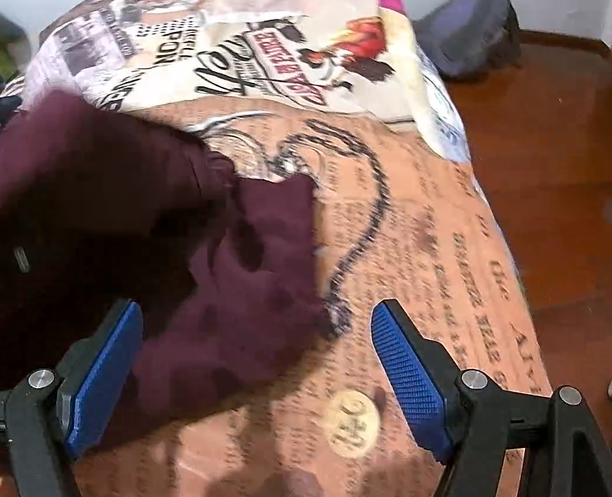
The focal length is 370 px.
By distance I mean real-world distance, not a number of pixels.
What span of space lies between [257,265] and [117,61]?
55.4 cm

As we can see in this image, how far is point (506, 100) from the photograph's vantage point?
3.632 ft

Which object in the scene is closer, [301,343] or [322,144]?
[301,343]

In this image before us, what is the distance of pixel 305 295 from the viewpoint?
0.692 feet

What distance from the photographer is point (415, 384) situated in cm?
8.3

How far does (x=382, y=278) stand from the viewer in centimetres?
24.5

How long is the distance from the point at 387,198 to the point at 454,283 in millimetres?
83

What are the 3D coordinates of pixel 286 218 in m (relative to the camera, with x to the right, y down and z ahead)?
(-0.012, -0.020, 0.236)

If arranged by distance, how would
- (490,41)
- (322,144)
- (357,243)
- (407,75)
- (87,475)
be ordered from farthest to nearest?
(490,41) → (407,75) → (322,144) → (357,243) → (87,475)

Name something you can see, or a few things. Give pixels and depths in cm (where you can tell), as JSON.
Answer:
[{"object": "bed", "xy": [441, 235], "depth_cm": 26.6}, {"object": "maroon garment", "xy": [170, 247]}]

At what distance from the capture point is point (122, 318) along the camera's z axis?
91 mm

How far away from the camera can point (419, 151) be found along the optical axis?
320mm

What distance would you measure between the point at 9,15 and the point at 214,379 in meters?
1.899

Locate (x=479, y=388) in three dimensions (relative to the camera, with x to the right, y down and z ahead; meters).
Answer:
(0.040, 0.032, 0.073)

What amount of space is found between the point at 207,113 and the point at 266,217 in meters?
0.162

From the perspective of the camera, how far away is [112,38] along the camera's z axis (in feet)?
1.796

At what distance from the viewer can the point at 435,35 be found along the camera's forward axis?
3.626 ft
